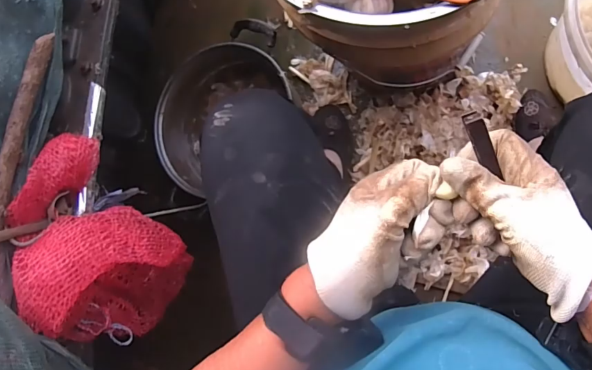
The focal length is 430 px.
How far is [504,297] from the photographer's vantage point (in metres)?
0.374

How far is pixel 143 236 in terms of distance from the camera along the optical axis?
1.381 ft

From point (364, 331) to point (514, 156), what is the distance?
0.184m

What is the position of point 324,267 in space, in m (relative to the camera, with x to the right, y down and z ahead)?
(0.019, 0.057, 0.292)

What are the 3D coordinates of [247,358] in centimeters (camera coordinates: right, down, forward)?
(-3.8, 12.7, 29.6)

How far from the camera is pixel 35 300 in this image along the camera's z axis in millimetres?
336

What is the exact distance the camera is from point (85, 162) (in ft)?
1.365

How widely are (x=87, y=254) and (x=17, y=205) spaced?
0.342 feet

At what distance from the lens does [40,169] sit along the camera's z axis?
380 mm

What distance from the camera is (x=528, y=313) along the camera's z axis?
0.346 m

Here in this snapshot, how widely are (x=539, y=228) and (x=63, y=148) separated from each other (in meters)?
0.434

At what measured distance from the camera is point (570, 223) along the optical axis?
234 mm

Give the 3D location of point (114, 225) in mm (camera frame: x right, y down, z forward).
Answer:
(-184, 38, 400)

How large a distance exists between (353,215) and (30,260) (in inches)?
11.81

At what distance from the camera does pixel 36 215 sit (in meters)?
0.394

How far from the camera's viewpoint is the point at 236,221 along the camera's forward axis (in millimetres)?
394
